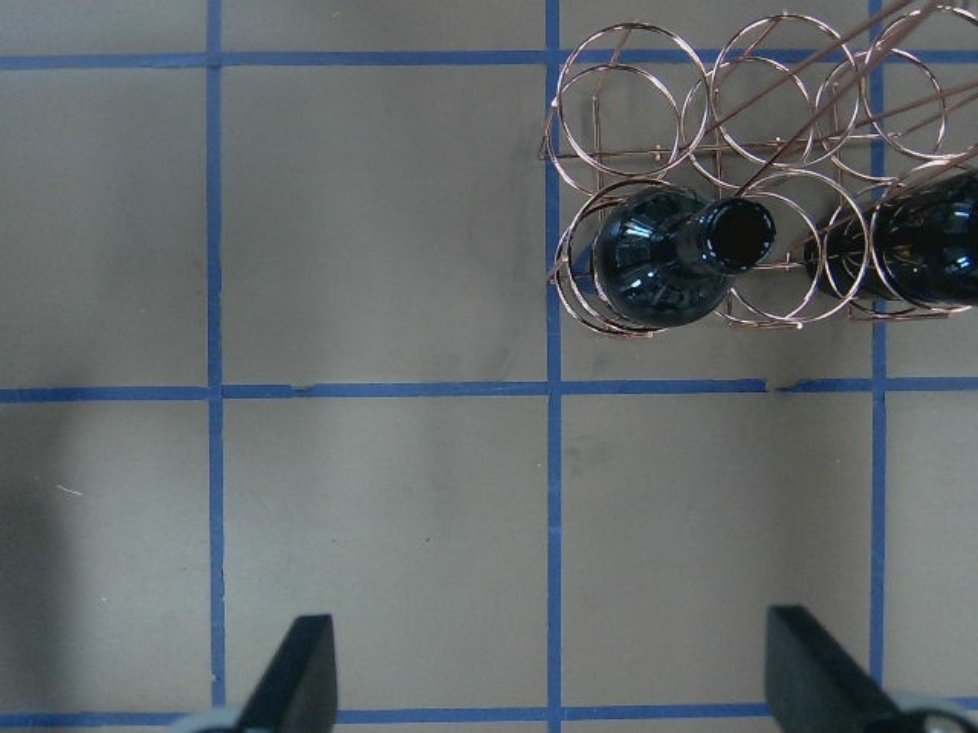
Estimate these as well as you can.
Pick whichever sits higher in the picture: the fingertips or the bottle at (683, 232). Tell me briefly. In the picture, the bottle at (683, 232) appears higher than the fingertips.
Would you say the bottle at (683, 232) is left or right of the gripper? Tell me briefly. The bottle at (683, 232)? right.
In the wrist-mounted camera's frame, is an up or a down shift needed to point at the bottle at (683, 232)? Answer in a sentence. Shift up.
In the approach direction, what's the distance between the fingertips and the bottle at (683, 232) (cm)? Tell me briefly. Around 14 cm forward.
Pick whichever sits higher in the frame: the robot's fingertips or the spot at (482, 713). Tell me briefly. The robot's fingertips are higher in the frame.
